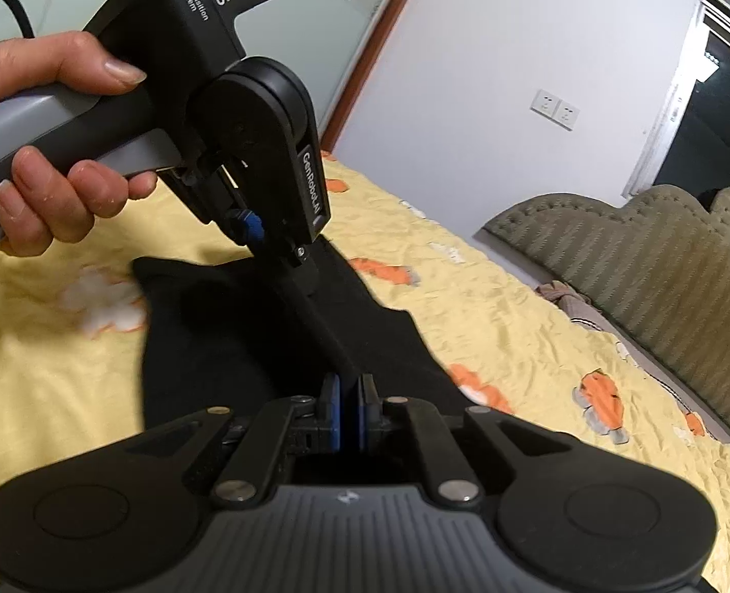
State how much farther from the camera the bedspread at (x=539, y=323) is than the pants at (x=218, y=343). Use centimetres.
33.9 cm.
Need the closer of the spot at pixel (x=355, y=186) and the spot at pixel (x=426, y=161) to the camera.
The spot at pixel (x=355, y=186).
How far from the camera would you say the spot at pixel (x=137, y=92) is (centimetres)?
11.6 cm.
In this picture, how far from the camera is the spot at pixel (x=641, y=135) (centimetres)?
102.5 cm.
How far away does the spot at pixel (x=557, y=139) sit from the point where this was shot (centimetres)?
116.9 cm.
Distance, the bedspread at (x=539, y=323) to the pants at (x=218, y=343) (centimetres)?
50.2 cm.
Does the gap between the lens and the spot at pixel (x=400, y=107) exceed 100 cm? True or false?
True.
